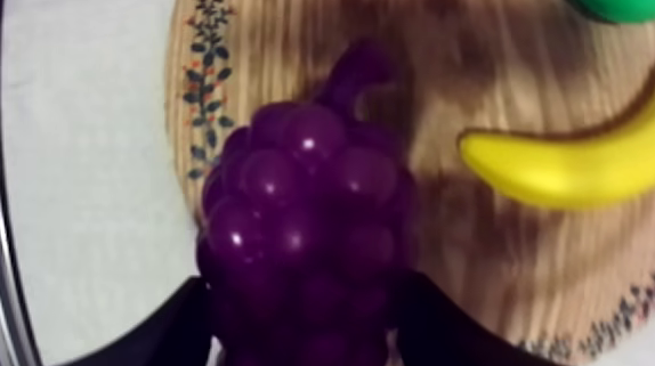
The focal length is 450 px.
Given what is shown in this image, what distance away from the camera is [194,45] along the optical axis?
0.626ft

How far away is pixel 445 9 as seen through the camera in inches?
7.31

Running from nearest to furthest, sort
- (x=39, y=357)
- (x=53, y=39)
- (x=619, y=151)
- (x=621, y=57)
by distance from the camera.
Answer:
1. (x=619, y=151)
2. (x=621, y=57)
3. (x=53, y=39)
4. (x=39, y=357)

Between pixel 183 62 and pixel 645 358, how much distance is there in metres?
0.299

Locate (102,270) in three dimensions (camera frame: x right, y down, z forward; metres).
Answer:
(-0.126, 0.049, 0.222)

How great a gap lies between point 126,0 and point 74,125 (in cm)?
7.3

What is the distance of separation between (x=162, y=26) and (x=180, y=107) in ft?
0.151

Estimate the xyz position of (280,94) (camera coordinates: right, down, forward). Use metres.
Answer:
(-0.021, -0.040, 0.195)

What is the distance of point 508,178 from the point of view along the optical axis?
169mm

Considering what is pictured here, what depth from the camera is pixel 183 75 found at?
19.2 centimetres

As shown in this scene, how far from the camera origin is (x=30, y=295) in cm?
23.2

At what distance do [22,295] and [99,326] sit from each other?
0.235ft

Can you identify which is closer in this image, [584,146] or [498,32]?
[584,146]

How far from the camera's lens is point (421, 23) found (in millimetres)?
188

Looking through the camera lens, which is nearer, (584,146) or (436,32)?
(584,146)

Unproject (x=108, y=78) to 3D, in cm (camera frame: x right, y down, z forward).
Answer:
(-11.4, -5.5, 20.7)

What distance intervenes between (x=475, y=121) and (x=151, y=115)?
0.155m

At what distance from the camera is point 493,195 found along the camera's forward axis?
0.194 m

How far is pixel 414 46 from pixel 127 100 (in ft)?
0.470

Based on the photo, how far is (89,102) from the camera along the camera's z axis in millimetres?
210

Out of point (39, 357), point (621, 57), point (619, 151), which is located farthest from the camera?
point (39, 357)

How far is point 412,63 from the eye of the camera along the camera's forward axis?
19.1 cm

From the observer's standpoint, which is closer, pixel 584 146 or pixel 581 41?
pixel 584 146
